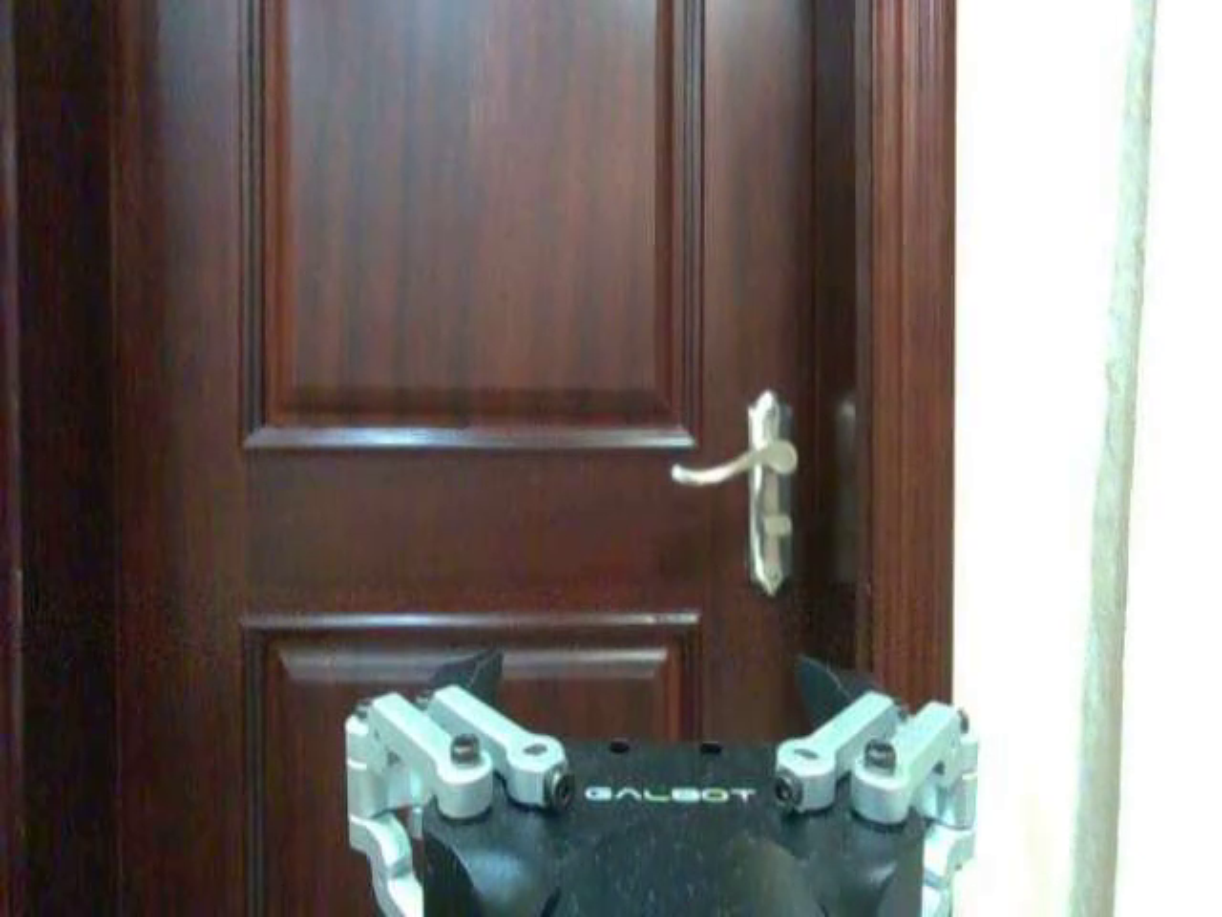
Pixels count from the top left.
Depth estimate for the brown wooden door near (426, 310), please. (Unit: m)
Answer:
0.596
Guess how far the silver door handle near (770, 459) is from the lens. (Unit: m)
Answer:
0.571
